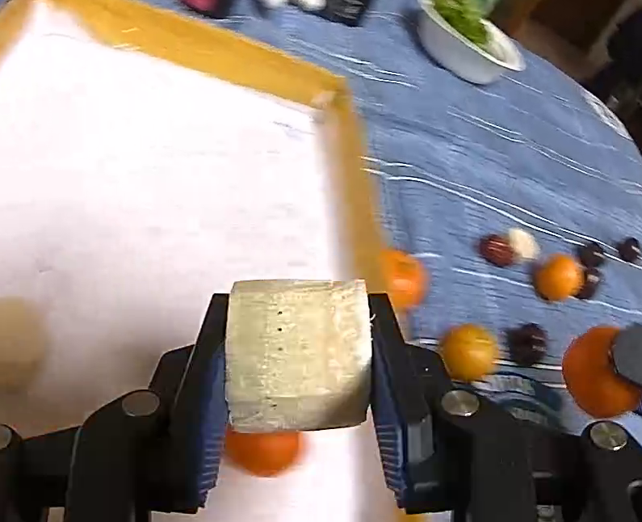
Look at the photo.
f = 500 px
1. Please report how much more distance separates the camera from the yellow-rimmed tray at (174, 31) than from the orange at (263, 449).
12 centimeters
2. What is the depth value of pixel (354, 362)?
10 centimeters
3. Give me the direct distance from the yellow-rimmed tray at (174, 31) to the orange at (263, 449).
26 centimeters
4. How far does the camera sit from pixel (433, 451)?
8 centimeters
